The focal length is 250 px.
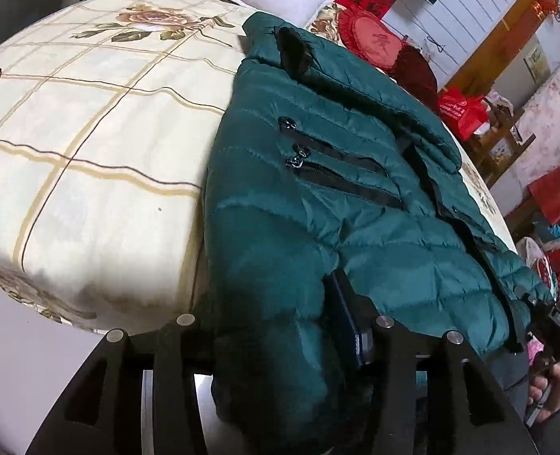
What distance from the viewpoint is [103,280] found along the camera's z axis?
0.098 meters

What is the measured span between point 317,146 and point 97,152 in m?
0.167

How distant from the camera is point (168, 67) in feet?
0.678

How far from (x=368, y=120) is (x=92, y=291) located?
1.045 ft

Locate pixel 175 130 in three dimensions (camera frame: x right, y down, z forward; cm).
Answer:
(-8.0, -7.3, 16.6)

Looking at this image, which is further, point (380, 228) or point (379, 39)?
point (379, 39)

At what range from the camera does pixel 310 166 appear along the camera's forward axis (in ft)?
0.545

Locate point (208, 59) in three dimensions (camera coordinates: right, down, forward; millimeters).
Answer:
(-91, -208, 246)

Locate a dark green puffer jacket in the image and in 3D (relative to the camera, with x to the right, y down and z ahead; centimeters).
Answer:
[326, 179], at (3.2, -3.3, 16.4)

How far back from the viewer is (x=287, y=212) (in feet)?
0.393

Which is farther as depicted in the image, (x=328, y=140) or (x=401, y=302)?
(x=328, y=140)

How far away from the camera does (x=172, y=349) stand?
6.2 cm

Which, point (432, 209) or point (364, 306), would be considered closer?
point (364, 306)

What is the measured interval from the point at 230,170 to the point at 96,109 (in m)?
0.141

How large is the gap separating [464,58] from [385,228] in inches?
70.30

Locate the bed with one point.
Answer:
(87, 124)

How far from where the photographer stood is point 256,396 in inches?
2.39

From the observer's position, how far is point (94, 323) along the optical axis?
8.6 cm

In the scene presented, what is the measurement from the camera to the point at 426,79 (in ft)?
3.648
